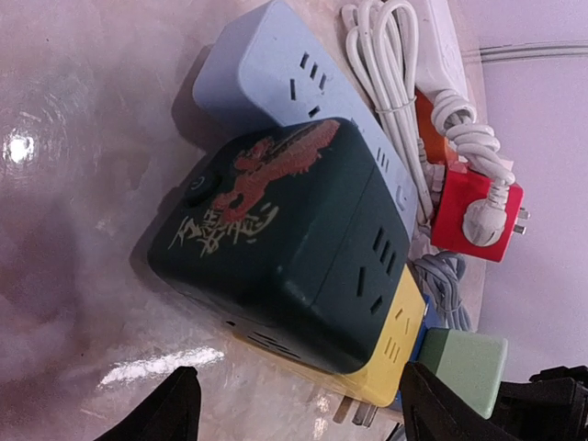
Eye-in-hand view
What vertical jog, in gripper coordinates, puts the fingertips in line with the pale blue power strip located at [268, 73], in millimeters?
87 up
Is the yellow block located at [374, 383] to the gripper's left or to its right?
right
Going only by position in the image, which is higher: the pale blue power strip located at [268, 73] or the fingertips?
the pale blue power strip located at [268, 73]
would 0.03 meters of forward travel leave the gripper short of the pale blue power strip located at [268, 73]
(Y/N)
Y
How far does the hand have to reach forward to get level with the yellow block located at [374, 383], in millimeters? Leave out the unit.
13
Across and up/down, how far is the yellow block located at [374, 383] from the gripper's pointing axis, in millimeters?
30 right, 21 down
